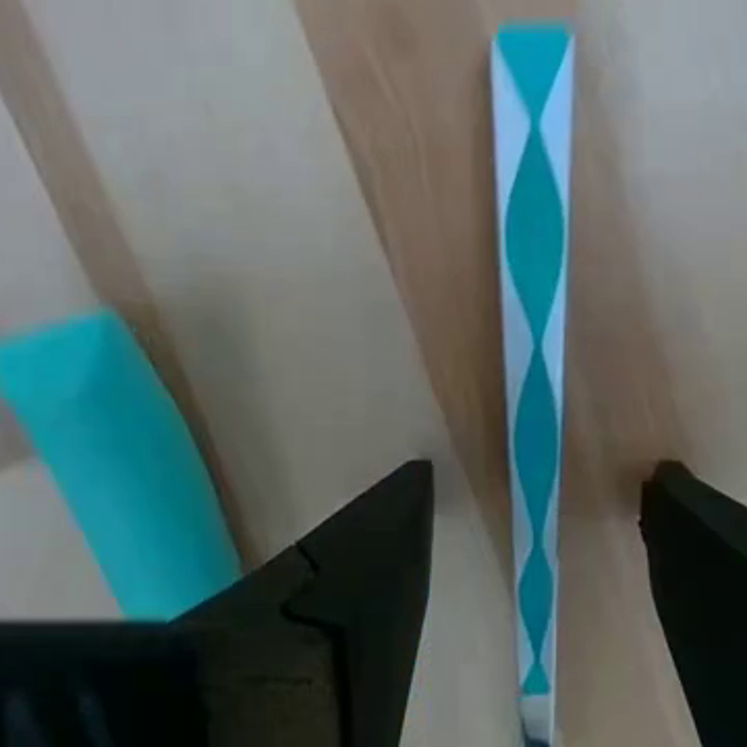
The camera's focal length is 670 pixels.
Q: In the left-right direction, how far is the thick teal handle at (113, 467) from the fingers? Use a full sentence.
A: Lining my fingers up with the thick teal handle at (113, 467) takes a sideways move of 6.2 cm to the left.
